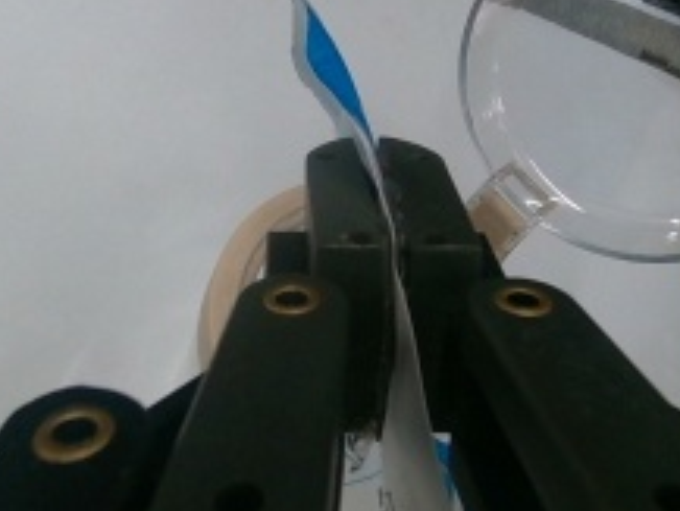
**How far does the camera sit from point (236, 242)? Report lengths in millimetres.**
About 162 millimetres

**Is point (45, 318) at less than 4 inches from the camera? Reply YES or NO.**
NO

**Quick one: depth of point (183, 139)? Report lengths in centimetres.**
About 27.9 centimetres

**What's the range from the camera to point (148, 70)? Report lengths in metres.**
About 0.289 metres

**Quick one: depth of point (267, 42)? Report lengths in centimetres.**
About 31.7 centimetres

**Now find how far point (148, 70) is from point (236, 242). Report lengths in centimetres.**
About 16.0 centimetres

